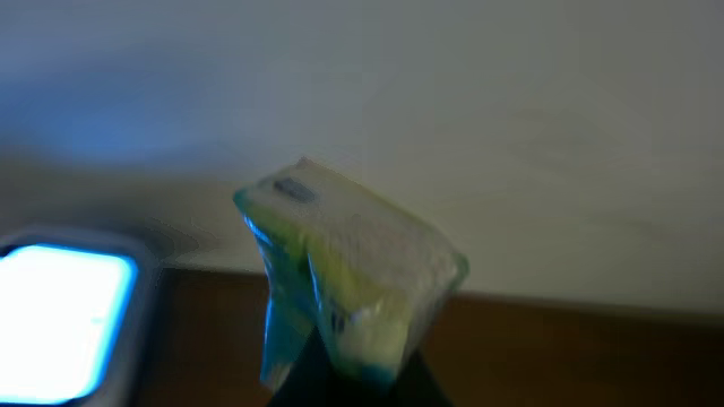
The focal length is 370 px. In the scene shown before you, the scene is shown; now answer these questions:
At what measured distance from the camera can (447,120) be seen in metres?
0.20

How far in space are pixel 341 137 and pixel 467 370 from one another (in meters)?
0.24

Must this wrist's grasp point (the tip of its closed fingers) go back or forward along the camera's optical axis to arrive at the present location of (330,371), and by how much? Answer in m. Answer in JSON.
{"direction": "back", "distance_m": 0.027}

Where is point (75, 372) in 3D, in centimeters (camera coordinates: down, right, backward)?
(9.4, -15.7, -20.1)

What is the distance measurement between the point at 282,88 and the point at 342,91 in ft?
0.10

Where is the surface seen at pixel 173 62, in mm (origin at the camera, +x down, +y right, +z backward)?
(-65, -86, -170)

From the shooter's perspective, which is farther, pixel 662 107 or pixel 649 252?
pixel 649 252

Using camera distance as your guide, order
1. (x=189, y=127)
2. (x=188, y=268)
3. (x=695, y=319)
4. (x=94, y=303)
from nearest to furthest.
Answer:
(x=189, y=127) → (x=94, y=303) → (x=188, y=268) → (x=695, y=319)

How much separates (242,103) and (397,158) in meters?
0.09

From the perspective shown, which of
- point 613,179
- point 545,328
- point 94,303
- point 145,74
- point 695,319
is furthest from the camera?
point 695,319

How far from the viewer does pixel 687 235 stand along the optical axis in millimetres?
306

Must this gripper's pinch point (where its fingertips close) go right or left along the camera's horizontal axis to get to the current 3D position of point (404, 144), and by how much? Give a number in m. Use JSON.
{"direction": "right", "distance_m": 0.027}

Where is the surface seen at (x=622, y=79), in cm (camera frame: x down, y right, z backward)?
(-6.3, 13.5, -18.6)

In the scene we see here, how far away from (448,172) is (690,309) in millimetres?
391

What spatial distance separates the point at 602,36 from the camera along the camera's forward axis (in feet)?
0.55

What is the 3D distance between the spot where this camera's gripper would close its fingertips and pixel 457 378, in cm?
25.9

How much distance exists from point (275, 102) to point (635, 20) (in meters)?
0.17

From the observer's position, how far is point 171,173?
226 millimetres

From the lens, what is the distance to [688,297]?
0.41m

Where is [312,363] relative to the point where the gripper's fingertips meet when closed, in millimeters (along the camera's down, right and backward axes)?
(-5, -8, 27)

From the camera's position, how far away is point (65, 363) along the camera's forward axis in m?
0.20

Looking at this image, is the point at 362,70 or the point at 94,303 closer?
the point at 362,70

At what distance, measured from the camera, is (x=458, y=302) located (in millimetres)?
356

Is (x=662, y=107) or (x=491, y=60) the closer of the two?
(x=491, y=60)

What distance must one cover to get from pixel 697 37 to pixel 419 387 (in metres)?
0.21

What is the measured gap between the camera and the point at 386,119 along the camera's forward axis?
200mm

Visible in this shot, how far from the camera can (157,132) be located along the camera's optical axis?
20.1 cm
